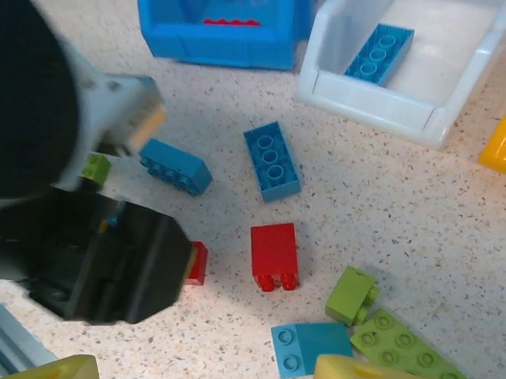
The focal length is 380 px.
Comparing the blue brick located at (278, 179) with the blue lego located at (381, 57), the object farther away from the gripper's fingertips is the blue lego.
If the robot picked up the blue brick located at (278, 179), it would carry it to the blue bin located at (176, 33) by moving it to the left in the frame.
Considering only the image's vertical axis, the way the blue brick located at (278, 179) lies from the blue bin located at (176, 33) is down.
